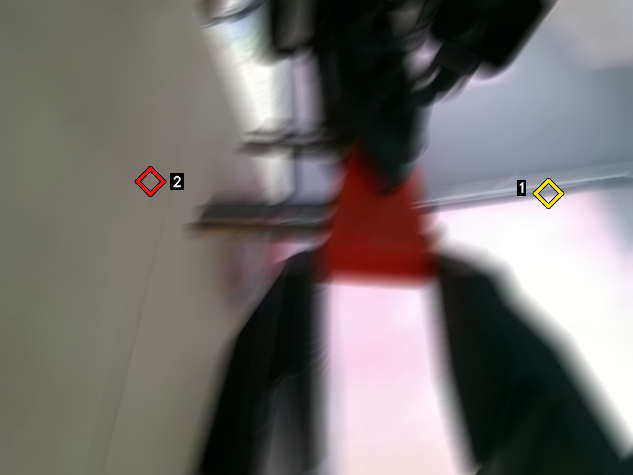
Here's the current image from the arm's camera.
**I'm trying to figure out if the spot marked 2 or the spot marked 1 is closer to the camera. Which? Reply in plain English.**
The nearer one is the spot marked 2.

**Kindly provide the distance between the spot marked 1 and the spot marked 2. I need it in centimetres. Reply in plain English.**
Roughly 79.1 cm in a straight line.

